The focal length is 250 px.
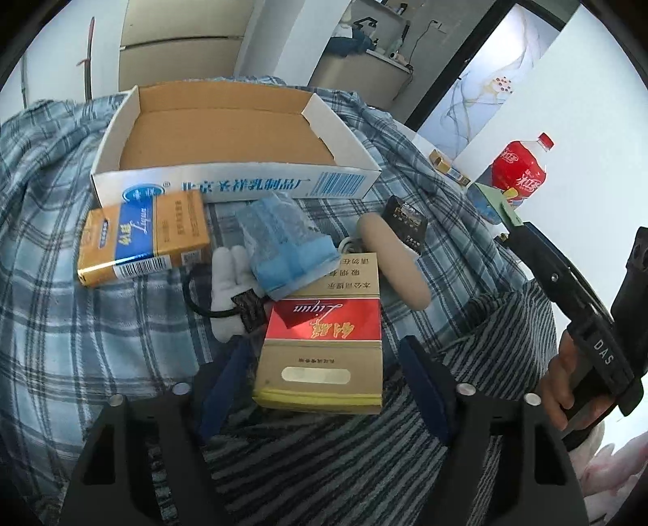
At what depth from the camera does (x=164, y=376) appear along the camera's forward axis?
0.332ft

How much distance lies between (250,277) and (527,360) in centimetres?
25.0

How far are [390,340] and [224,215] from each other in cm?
15.4

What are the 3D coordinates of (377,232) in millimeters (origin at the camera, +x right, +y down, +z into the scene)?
(32, -24, 146)

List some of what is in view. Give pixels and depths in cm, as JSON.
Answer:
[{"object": "blue tissue pack", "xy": [283, 247], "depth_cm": 11.9}, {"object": "striped towel", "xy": [344, 445], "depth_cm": 10.4}, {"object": "beige roll", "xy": [393, 259], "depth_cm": 14.0}, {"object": "box", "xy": [227, 149], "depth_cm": 20.8}]

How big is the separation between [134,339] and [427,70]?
2.220m

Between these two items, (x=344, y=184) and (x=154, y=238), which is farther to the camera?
(x=344, y=184)

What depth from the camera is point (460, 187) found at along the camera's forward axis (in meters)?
0.418

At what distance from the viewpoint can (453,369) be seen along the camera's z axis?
154mm

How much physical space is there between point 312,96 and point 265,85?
69 mm

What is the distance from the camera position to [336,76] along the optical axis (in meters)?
1.122

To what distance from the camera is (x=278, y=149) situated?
0.776 feet

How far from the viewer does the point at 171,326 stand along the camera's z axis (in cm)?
11.7

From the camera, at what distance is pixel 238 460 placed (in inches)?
3.12

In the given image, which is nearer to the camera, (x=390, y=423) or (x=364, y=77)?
(x=390, y=423)

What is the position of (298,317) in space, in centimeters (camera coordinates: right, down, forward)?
(-1.3, 2.2, 11.9)

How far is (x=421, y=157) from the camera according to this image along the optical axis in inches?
12.25

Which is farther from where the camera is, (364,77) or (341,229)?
(364,77)
